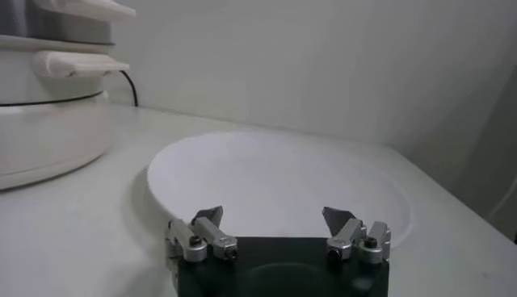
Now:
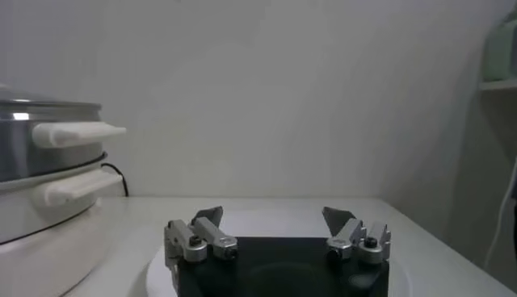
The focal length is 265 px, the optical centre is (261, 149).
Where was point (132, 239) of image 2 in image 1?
[138, 141]
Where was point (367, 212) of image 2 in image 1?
[376, 157]
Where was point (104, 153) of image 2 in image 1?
[113, 43]
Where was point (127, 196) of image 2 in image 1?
[136, 106]
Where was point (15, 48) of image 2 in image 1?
out of view
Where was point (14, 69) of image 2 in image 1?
out of view
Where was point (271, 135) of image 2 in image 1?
[291, 62]
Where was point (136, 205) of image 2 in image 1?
[144, 116]
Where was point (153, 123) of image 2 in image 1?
[168, 31]
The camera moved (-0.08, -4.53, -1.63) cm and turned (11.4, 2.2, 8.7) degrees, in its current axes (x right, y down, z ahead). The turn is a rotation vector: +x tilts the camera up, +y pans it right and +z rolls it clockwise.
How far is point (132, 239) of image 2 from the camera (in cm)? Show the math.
Match in image 1: (138, 141)
Lens distortion: small
Without the rotation = (138, 141) rotated by (-11.4, -2.2, -8.7) degrees = (127, 215)
Shift in y = 215 - 239 = -24 px
Pixels from centre = 215 - 149 = 66 px
Depth = (focal length * move down - pixels from centre * move ahead) / shift = (265 * (-4.53) - 66 * (-1.63)) / (-24) = (-1200.45 - (-107.58)) / (-24) = -1092.87 / (-24) = 45.5 cm
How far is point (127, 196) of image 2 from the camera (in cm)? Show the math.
Match in image 1: (136, 106)
Lens distortion: small
Without the rotation = (136, 106) rotated by (-11.4, -2.2, -8.7) degrees = (123, 179)
Shift in y = 179 - 196 = -17 px
Pixels from centre = 179 - 149 = 30 px
Depth = (focal length * move down - pixels from centre * move ahead) / shift = (265 * (-4.53) - 30 * (-1.63)) / (-17) = (-1200.45 - (-48.9)) / (-17) = -1151.55 / (-17) = 67.7 cm
